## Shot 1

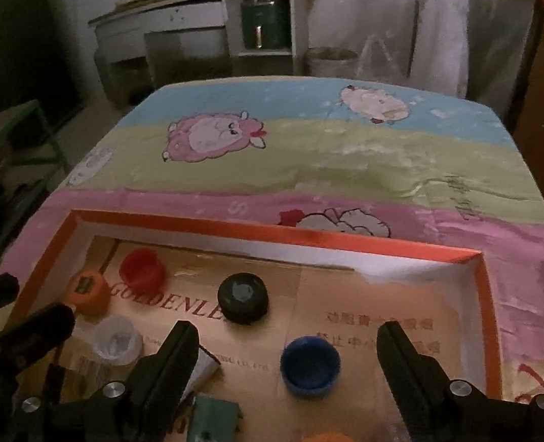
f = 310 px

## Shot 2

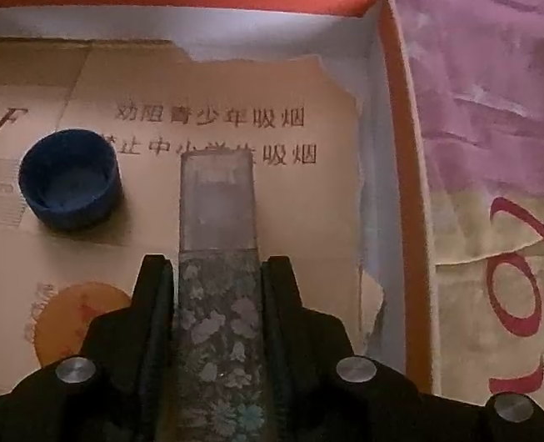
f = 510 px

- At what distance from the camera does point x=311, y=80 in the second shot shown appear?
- 174 mm
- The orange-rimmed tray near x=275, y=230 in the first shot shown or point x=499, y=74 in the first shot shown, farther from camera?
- Point x=499, y=74 in the first shot shown
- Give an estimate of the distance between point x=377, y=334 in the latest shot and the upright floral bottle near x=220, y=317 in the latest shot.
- 44 mm
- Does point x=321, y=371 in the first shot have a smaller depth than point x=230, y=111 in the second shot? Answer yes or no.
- Yes
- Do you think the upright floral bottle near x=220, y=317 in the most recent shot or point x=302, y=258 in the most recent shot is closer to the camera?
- The upright floral bottle near x=220, y=317 in the most recent shot
